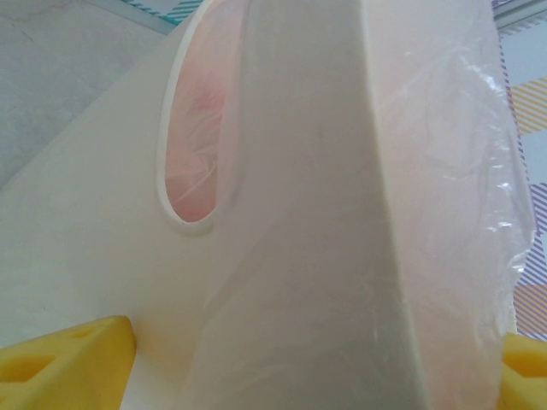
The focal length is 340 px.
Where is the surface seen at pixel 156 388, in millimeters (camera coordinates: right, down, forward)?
(-31, 51, 92)

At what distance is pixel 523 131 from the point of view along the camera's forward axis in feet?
1.92

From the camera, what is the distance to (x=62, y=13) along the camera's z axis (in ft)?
1.03

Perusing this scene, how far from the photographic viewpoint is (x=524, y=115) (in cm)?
58.2

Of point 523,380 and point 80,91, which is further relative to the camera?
point 80,91

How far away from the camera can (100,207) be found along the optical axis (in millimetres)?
109

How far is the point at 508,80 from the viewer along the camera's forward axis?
590 mm

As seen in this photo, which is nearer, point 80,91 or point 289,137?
point 289,137

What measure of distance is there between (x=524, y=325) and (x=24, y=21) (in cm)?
84.5

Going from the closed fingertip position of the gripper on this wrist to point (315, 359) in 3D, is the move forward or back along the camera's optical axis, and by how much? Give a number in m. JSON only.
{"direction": "back", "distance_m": 0.037}

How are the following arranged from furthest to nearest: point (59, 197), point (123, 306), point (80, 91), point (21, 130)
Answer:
point (80, 91) → point (21, 130) → point (59, 197) → point (123, 306)

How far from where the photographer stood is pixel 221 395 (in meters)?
0.07

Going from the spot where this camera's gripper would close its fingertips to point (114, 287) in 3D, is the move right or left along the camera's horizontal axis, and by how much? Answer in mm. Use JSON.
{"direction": "left", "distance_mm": 47}

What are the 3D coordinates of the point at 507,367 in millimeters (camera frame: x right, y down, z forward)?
(45, 31, 63)

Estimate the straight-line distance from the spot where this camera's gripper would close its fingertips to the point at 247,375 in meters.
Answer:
0.03

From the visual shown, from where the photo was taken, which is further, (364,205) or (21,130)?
(21,130)

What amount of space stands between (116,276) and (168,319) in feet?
0.08

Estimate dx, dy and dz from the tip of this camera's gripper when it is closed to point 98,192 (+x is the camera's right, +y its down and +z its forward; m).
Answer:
(-0.057, -0.040, 0.018)

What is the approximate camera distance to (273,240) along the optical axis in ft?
0.20

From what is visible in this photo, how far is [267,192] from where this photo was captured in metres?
0.06

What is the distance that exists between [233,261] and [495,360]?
5.4cm

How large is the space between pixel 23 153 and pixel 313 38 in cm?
29.5

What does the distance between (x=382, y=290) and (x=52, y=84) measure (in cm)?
34.6

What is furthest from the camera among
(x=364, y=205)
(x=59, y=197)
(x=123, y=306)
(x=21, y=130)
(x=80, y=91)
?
(x=80, y=91)

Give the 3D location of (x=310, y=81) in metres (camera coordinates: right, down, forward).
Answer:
(0.008, -0.022, 0.060)

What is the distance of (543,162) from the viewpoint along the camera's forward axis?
1.879ft
